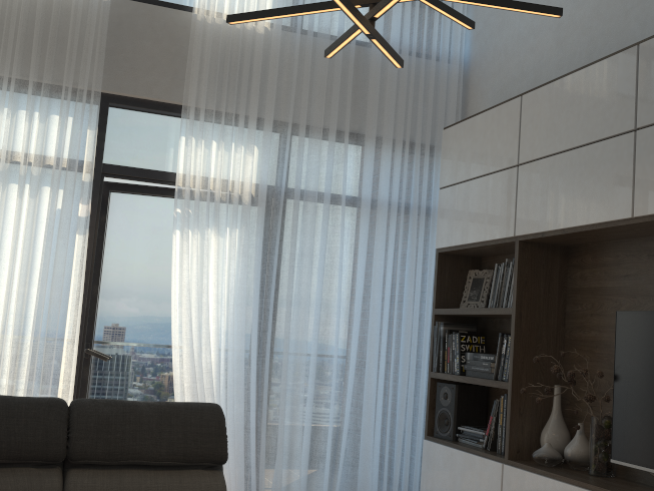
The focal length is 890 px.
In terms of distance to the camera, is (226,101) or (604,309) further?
(226,101)

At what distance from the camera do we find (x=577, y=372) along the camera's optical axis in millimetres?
4591

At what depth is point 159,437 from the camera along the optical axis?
3.75 metres

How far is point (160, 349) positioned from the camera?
19.0ft

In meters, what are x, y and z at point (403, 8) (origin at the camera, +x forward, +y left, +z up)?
(6.13, -0.53, 1.65)

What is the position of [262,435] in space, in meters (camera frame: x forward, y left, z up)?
(5.51, 0.39, -1.16)

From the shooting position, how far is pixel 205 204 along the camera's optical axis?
548 centimetres

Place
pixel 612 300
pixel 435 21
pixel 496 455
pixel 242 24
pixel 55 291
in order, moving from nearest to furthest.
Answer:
pixel 612 300
pixel 496 455
pixel 55 291
pixel 242 24
pixel 435 21

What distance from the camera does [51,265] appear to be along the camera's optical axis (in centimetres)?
535

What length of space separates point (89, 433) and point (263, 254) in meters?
2.23

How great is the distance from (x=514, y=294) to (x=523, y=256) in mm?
209

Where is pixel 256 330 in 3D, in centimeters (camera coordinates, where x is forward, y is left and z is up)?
(554, 43, -52)

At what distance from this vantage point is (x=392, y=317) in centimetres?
592

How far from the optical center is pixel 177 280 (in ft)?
17.9

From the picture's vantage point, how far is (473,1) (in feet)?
8.77

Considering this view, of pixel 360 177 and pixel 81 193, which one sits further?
pixel 360 177

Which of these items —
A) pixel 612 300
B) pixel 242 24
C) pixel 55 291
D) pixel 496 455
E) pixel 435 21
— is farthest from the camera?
pixel 435 21

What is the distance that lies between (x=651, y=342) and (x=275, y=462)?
2630 mm

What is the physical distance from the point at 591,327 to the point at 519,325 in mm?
373

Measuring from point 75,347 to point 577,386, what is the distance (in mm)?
2824

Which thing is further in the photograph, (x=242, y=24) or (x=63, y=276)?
(x=242, y=24)

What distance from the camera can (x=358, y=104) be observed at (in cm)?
606

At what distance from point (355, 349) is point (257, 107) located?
167 centimetres
